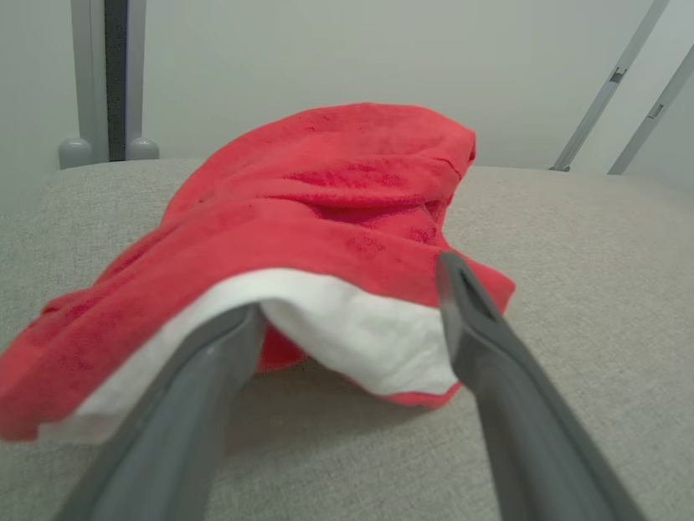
hey which is further back, the spot at pixel (146,175) or the spot at pixel (290,477)
Answer in a sentence.
That's the spot at pixel (146,175).
Is the spot at pixel (636,402) nearer to the point the photo was taken from than the spot at pixel (668,356)?
yes
What's the z-distance of the spot at pixel (603,347) from the camera? Answer in a sentence.
It's 24.9 centimeters away.
How much distance lies between the spot at pixel (636,402) and the spot at pixel (290,477), point to point? Answer in a sentence.
They're about 19.2 centimeters apart.
How far does the spot at pixel (681,385) lie from the point of view of this shot? Tell me briefly.
Estimated at 24.0 centimeters.
Estimate the camera's range to the spot at pixel (666,431). Answer in a sentence.
It's roughly 20.8 centimeters from the lens.
